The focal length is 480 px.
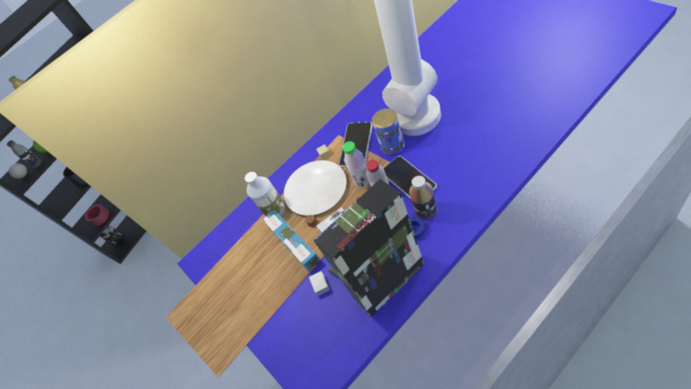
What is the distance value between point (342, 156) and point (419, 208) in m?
0.318

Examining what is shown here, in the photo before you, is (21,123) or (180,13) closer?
(21,123)

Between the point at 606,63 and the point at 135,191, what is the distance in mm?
1349

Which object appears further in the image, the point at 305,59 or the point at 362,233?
the point at 305,59

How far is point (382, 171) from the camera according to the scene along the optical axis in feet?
3.893

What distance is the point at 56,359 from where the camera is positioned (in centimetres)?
239.2

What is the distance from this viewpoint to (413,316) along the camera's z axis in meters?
2.014

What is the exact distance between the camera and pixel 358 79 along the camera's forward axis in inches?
70.51

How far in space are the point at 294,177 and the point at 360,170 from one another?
0.752 ft

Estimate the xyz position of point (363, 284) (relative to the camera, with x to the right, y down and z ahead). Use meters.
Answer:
(0.037, 0.181, 0.967)

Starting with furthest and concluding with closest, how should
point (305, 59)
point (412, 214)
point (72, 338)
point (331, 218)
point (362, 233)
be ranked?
point (72, 338) → point (305, 59) → point (412, 214) → point (331, 218) → point (362, 233)

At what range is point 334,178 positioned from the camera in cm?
131.5

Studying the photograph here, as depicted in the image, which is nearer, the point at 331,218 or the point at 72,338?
the point at 331,218

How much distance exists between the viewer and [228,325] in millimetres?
1164

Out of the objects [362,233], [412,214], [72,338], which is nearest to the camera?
[362,233]

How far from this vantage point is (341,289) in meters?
1.138

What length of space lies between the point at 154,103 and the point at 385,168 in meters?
0.640

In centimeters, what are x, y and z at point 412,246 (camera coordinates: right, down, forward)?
(14.4, 11.1, 102.3)

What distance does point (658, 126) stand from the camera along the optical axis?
86.12 inches

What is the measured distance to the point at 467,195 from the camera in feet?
3.881

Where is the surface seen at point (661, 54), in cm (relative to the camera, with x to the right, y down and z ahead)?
(158.3, -70.2, 240.3)

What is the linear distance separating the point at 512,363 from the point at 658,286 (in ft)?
4.240

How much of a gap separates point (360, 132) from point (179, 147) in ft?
1.741
